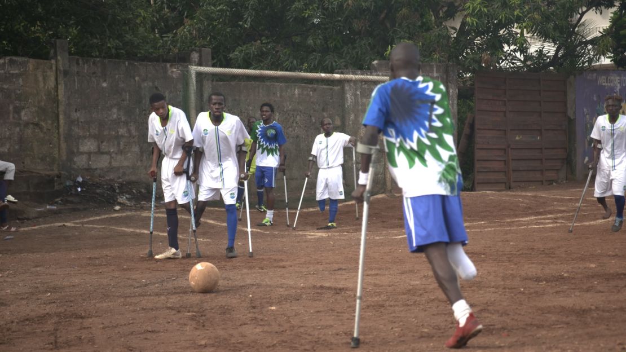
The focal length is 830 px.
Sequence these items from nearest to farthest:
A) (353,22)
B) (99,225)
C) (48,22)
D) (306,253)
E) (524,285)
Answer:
(524,285), (306,253), (99,225), (48,22), (353,22)

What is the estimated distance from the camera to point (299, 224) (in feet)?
50.0

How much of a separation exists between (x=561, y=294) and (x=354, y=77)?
11396mm

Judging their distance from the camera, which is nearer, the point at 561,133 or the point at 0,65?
the point at 0,65

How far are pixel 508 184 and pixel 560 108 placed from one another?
2.79 metres

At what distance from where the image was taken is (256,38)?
875 inches

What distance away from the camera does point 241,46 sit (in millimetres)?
21625

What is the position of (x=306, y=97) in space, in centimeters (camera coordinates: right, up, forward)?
(-14, 165, 1758)

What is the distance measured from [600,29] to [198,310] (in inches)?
1296

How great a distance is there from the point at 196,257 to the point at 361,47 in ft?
37.5

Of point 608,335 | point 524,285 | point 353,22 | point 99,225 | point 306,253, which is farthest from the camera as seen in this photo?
point 353,22

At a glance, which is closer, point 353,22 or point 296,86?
point 296,86

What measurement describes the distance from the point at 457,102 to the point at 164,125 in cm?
1302

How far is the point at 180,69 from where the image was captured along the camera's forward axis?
17141mm

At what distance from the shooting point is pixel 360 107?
18.1 m

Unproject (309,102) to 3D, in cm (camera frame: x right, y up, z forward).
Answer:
(-7, 155, 1762)

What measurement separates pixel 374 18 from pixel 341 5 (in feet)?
4.00

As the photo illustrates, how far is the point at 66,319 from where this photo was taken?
666 cm

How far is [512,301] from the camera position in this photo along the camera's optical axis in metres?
6.55

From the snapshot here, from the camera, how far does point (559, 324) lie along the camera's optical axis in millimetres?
5598

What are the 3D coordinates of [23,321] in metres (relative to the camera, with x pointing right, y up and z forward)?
(-2.31, -1.16, 6.66)

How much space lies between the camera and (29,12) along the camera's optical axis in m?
16.4

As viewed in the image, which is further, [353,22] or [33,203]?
[353,22]
